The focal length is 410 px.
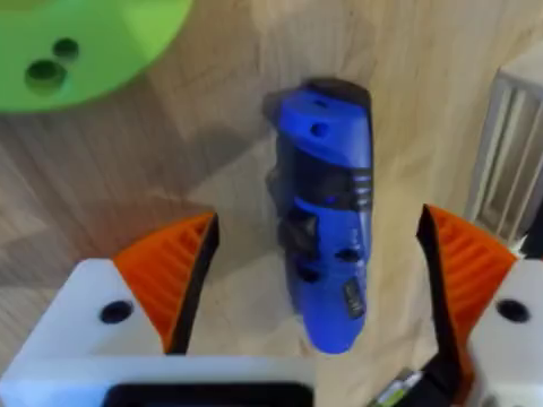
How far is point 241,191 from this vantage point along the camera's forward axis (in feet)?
0.67

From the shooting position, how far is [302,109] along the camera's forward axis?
16.5 centimetres

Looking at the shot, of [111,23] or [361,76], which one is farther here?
[361,76]

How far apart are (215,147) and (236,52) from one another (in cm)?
4.1

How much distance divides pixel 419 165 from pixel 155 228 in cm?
19.4

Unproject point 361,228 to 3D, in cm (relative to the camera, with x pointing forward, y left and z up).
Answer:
(21.0, -4.6, -1.3)

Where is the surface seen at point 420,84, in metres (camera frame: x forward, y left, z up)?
(0.237, -0.088, 0.071)

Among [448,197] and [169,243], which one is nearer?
[169,243]

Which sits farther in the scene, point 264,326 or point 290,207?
point 264,326

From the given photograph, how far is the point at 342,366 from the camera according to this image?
17.09 inches

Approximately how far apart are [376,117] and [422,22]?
54 millimetres

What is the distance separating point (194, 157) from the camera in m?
0.17

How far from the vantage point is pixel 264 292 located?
0.27 metres

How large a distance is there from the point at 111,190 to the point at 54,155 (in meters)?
0.03

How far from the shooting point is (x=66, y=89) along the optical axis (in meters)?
0.12

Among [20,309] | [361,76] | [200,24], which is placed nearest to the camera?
[200,24]

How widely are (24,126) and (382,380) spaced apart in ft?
1.86

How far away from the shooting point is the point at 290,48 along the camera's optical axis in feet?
0.56

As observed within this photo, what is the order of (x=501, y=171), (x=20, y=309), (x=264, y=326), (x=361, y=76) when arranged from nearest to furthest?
1. (x=20, y=309)
2. (x=361, y=76)
3. (x=264, y=326)
4. (x=501, y=171)

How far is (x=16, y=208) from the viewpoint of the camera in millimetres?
147

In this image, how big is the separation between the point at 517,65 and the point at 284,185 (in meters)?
0.20

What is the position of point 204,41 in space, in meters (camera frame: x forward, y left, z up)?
(0.149, 0.024, 0.058)

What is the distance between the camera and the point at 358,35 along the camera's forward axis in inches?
7.41
